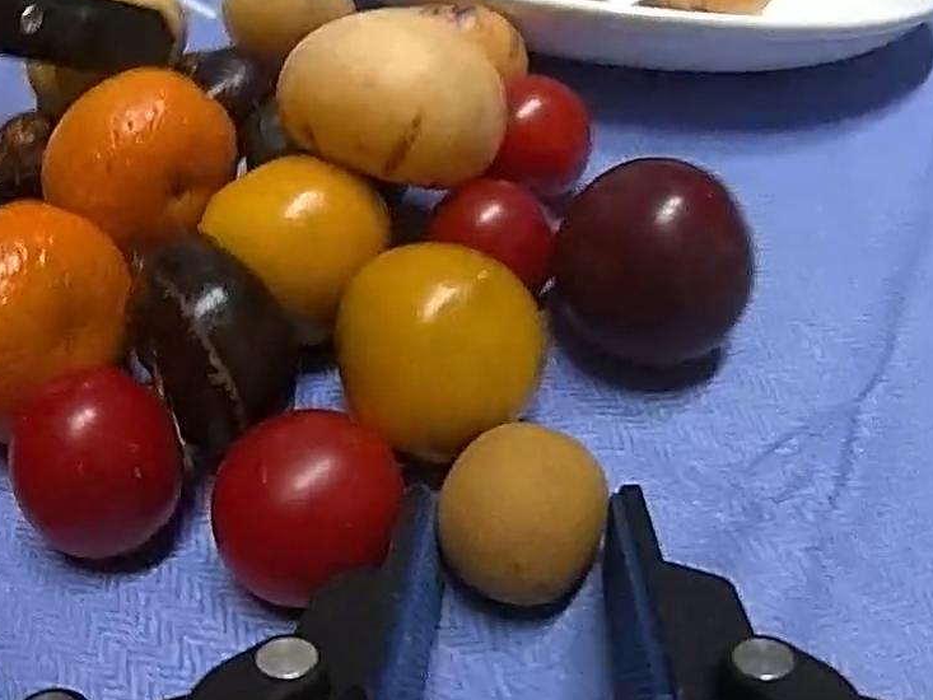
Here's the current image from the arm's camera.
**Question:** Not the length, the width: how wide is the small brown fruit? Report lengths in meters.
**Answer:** The physical width of the small brown fruit comes out to 0.025 metres.

